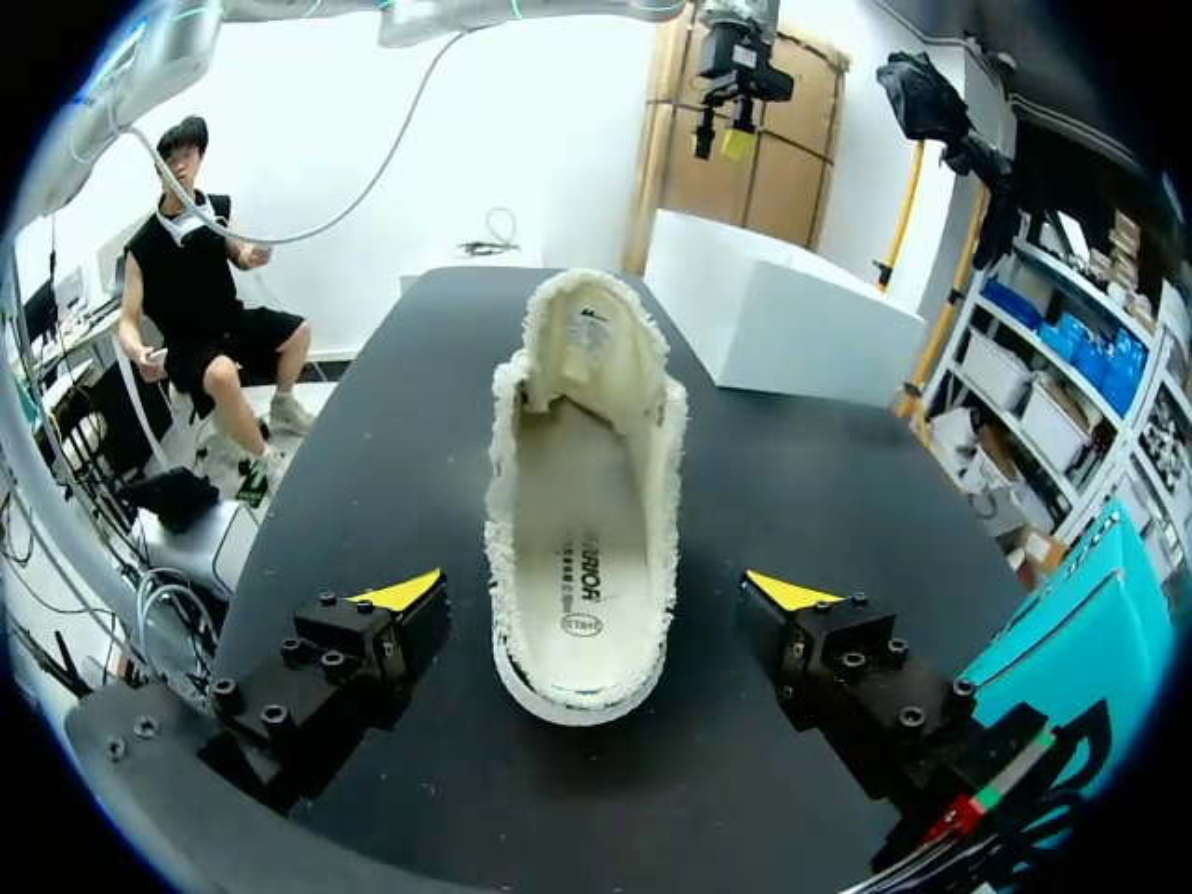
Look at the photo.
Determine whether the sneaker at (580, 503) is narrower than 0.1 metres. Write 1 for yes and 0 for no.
1
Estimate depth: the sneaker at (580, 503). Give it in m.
approx. 0.206 metres
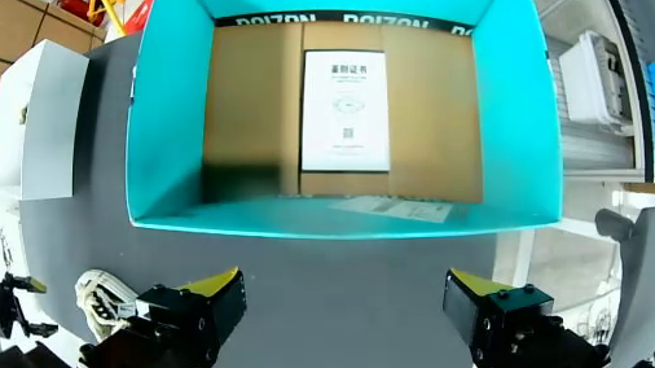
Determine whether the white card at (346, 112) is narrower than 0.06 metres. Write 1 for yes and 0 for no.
0
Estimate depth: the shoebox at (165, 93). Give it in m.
approx. 0.240 metres
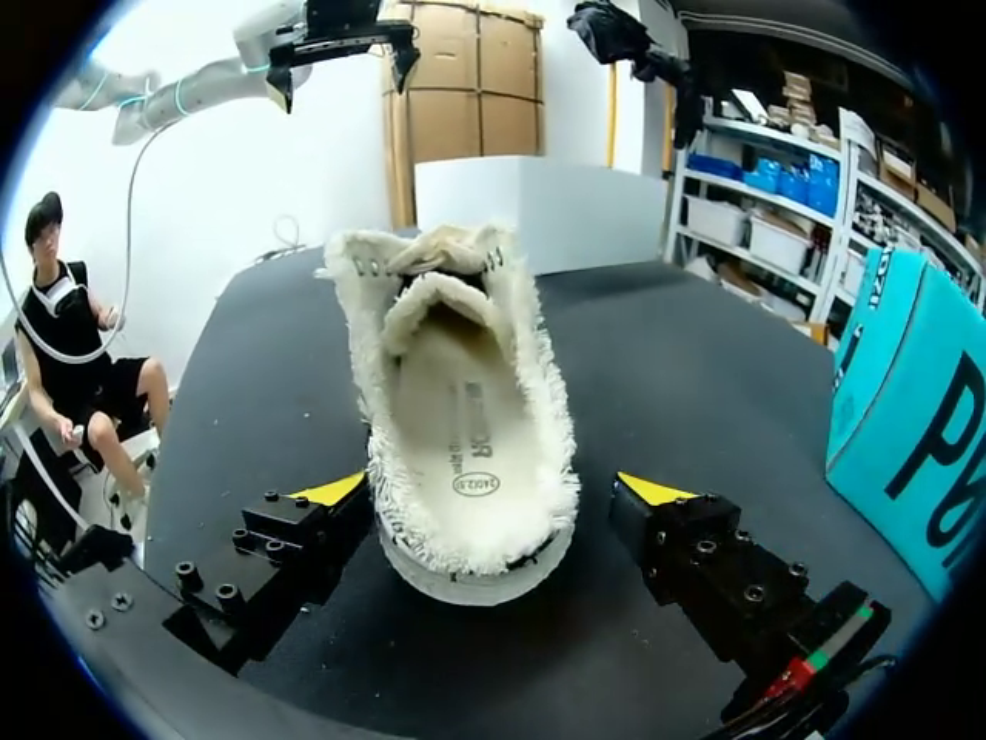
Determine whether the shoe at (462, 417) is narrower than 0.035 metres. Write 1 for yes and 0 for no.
0
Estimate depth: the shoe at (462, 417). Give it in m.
approx. 0.129 metres
